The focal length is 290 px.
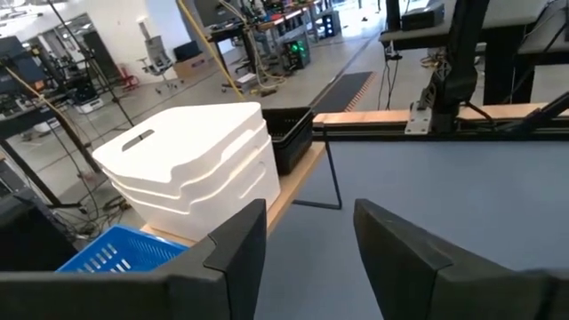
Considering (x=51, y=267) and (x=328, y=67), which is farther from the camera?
(x=328, y=67)

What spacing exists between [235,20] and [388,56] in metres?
3.896

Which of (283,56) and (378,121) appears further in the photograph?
(283,56)

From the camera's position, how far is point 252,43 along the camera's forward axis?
4.487 m

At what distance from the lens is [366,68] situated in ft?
12.358

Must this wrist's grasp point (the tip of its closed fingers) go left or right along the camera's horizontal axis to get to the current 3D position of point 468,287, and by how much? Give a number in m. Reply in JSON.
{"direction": "right", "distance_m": 0.021}

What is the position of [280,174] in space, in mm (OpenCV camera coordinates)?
(-9, 18, 428)

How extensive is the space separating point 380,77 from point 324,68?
120.7 cm

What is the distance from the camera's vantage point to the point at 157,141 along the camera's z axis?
1.336 feet

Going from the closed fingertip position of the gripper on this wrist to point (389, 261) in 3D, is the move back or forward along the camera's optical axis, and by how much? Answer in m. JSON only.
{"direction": "back", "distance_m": 0.031}

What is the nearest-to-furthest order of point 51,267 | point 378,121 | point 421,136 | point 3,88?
point 421,136 < point 378,121 < point 51,267 < point 3,88

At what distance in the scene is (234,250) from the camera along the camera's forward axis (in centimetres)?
6.6

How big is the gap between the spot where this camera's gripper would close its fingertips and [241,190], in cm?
22.0

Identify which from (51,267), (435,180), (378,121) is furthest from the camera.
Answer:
(51,267)

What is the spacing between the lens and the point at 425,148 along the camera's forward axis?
64.8 centimetres

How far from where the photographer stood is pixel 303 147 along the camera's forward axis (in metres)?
0.449

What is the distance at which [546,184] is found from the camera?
1.549 ft

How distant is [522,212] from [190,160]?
0.493 meters

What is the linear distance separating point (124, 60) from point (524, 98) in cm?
609.1

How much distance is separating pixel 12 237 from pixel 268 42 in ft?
13.585

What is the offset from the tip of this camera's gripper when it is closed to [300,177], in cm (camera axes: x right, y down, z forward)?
(1.1, 0.3, 31.3)

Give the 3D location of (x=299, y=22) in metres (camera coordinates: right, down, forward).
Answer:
(0.225, -2.489, 5.105)

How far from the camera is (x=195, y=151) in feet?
0.900

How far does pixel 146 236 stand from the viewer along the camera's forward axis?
298 mm

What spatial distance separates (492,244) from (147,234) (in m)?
0.457

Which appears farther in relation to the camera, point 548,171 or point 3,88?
point 3,88

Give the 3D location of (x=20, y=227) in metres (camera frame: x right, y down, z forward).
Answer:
(-1.661, 0.404, 1.772)
